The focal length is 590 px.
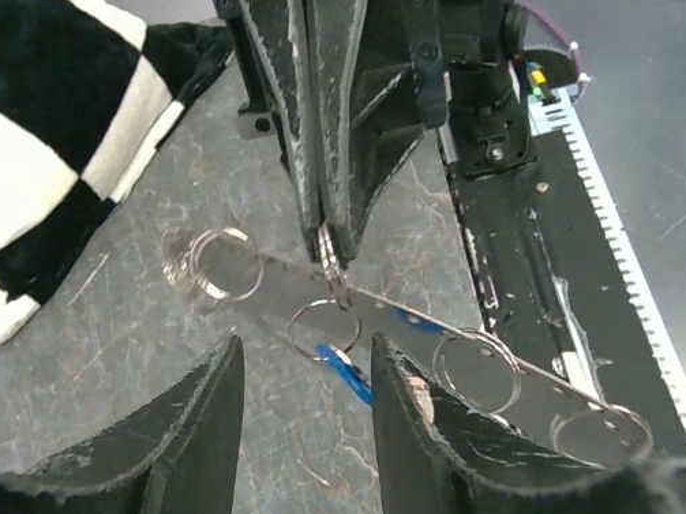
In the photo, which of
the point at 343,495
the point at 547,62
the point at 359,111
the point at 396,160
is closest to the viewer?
the point at 359,111

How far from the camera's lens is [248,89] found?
221 mm

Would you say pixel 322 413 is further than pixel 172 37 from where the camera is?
No

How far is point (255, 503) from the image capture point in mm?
469

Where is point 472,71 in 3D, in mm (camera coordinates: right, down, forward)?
(118, -171, 554)

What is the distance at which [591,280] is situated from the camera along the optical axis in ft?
1.634

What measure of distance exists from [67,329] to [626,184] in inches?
21.98

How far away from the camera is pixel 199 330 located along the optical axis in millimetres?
560

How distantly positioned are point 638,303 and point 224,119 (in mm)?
475

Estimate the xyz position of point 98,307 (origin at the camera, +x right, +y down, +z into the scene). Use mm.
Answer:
(-255, 53, 600)

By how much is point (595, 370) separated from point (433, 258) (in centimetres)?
16.4

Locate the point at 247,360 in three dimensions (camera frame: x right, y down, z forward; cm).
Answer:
(-8.8, 9.5, 53.4)

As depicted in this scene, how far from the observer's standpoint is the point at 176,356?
55.2 centimetres

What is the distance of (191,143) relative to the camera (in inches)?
27.00

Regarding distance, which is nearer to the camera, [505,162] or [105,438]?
[105,438]

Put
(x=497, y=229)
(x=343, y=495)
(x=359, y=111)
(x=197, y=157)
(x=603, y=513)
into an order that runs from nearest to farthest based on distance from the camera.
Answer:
(x=603, y=513) → (x=359, y=111) → (x=343, y=495) → (x=497, y=229) → (x=197, y=157)

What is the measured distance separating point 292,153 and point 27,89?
1.673 feet

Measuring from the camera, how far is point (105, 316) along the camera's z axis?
0.593 meters

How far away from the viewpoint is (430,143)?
0.608 m

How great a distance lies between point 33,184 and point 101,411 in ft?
0.752

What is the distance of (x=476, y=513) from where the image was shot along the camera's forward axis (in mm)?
55

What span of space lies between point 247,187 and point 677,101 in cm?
42.4

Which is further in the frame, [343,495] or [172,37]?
[172,37]
